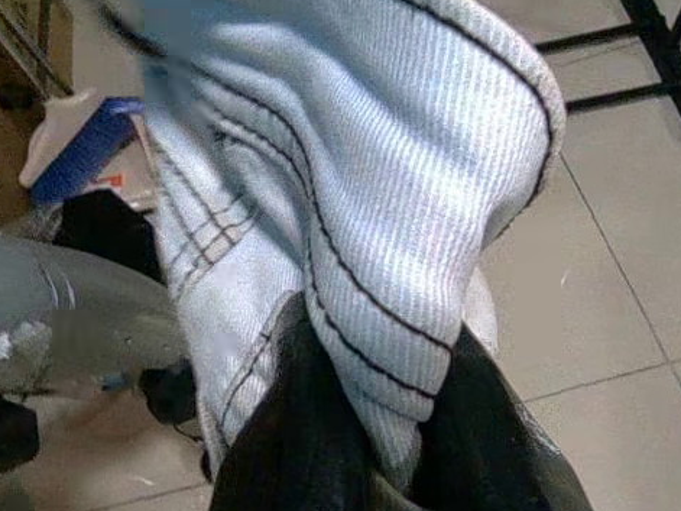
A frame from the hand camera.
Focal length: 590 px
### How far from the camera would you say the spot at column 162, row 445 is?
about 85.4 centimeters

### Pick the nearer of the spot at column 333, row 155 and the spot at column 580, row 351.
the spot at column 333, row 155

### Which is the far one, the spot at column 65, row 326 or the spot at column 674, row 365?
the spot at column 674, row 365

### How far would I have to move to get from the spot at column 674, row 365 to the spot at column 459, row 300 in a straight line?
about 87.4 centimeters

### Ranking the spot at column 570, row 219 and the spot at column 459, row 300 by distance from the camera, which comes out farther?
the spot at column 570, row 219

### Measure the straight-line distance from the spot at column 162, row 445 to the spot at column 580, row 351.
about 62.9 centimeters

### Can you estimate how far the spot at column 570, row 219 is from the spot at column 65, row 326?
about 77.7 centimeters

